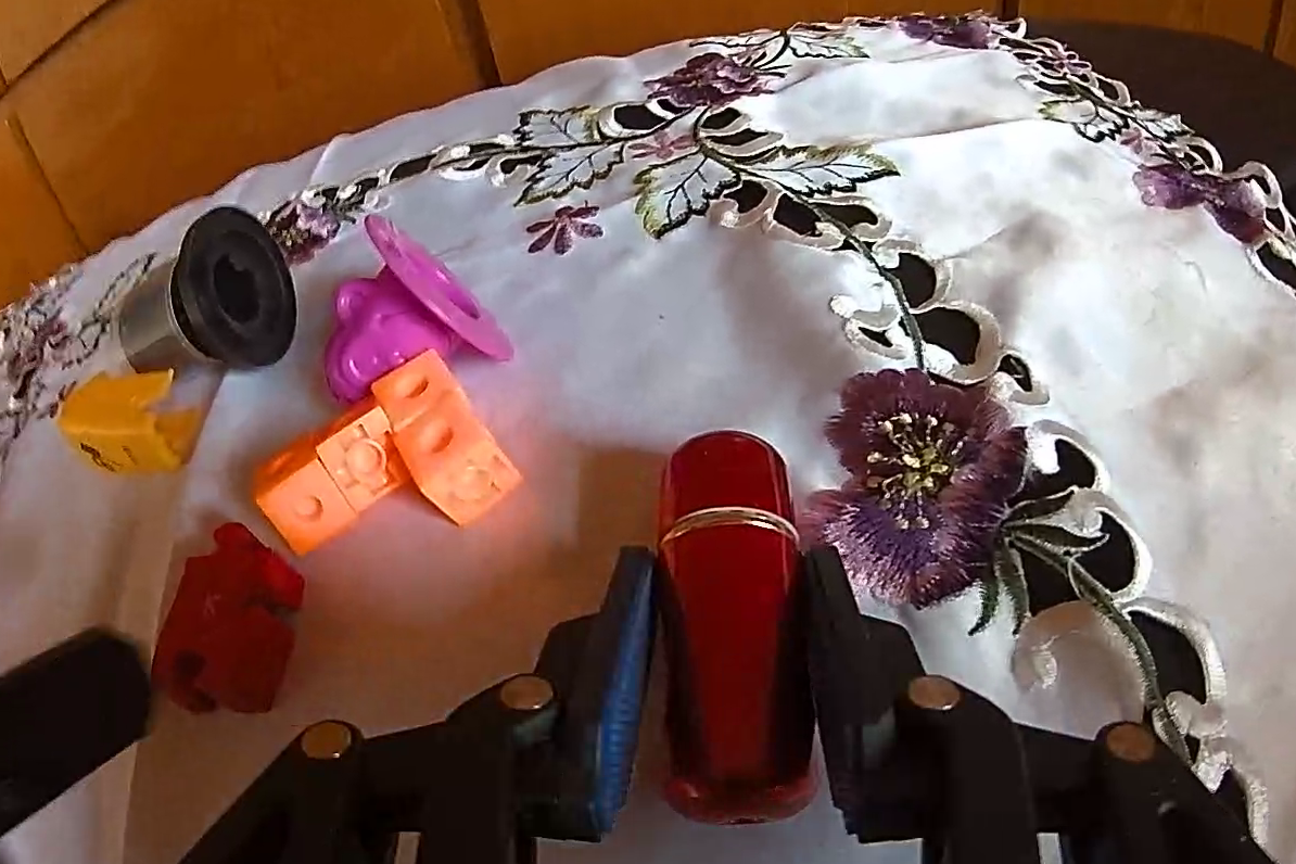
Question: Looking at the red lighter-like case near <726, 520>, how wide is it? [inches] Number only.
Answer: 0.9

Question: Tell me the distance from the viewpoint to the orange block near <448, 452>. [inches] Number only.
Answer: 5.4

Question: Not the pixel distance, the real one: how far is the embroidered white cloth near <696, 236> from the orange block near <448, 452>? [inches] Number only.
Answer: 4.3

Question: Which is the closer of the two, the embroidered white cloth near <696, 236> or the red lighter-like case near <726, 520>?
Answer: red lighter-like case

